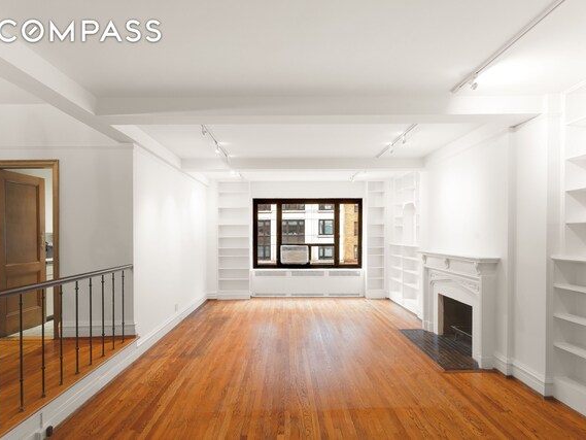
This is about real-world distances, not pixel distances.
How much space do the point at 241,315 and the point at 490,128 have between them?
4.98 m

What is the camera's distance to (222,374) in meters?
3.81

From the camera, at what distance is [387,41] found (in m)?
2.34

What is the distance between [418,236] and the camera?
6502mm

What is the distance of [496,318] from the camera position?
3864mm

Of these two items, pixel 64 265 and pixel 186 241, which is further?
pixel 186 241

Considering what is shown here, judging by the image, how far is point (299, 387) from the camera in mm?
3438

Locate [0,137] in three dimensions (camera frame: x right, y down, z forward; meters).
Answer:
(-3.49, -0.99, 4.42)

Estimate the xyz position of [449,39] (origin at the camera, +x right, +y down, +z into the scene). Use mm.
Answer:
(1027, -1181, 2311)

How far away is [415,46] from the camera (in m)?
2.40

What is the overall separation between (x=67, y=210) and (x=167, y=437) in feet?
9.81

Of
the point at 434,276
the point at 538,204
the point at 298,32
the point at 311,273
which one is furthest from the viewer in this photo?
the point at 311,273

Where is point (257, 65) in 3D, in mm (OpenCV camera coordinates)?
(-260, -1155, 2691)

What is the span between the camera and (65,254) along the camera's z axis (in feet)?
14.3

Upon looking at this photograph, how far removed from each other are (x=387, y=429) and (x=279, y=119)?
2.77 meters

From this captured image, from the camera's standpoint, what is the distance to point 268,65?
2688 mm

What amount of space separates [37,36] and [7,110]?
2.76m

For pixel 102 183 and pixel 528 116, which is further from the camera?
pixel 102 183

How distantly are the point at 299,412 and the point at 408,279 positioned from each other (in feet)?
16.1

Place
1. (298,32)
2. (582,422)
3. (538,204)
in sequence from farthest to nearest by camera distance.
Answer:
(538,204), (582,422), (298,32)

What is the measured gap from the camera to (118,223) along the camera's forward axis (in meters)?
4.37

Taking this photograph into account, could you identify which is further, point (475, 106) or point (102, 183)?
point (102, 183)

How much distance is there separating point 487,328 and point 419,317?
93.8 inches
